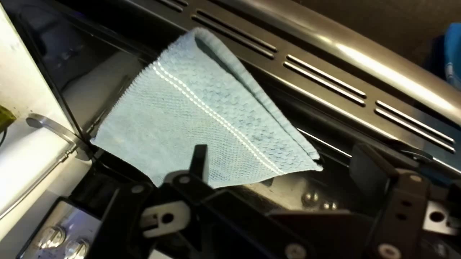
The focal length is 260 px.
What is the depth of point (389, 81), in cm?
25.7
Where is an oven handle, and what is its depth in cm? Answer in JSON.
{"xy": [360, 54], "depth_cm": 25.4}
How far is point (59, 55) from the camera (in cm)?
35.3
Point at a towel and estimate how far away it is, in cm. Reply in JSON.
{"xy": [201, 118], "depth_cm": 30.7}
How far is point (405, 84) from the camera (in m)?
0.253
